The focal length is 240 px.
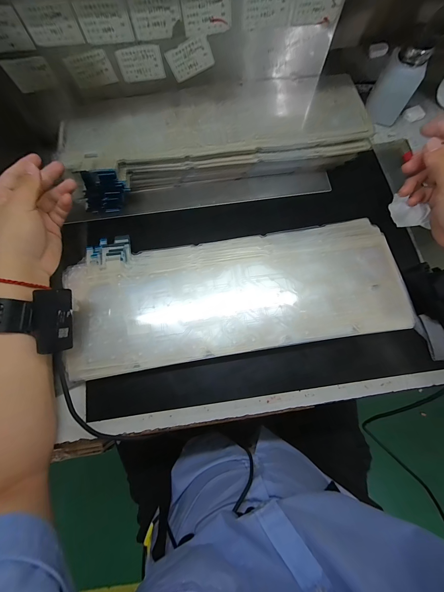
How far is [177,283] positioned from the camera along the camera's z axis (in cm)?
32.3

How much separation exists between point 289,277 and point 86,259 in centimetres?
27.7

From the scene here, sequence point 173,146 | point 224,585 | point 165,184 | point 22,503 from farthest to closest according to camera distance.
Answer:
point 165,184, point 173,146, point 22,503, point 224,585

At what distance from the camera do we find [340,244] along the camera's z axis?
336mm

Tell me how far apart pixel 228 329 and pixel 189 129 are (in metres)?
0.29

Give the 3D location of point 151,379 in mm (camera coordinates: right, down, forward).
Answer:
(-93, 110, 318)

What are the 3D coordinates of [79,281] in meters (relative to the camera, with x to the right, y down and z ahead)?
(-0.191, -0.020, 0.325)

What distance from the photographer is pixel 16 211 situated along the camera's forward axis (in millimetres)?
263

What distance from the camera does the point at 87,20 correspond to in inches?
11.42

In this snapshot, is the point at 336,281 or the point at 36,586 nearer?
the point at 36,586

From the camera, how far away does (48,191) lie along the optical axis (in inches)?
12.37

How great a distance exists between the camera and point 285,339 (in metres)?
0.30

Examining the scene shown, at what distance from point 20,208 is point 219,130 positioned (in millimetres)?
271

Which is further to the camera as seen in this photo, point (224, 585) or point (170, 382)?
point (170, 382)

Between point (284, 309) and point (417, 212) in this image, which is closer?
point (284, 309)

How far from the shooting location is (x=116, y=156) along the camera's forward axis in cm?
33.2

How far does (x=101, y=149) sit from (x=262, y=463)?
1.738ft

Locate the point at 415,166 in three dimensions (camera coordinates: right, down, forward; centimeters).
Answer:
(22.1, -14.8, 27.7)

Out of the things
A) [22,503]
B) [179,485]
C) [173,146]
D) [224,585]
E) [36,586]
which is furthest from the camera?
[179,485]

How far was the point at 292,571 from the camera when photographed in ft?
0.75

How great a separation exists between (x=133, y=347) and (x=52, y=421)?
130 millimetres

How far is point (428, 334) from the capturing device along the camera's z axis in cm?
31.8

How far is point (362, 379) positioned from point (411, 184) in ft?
0.81
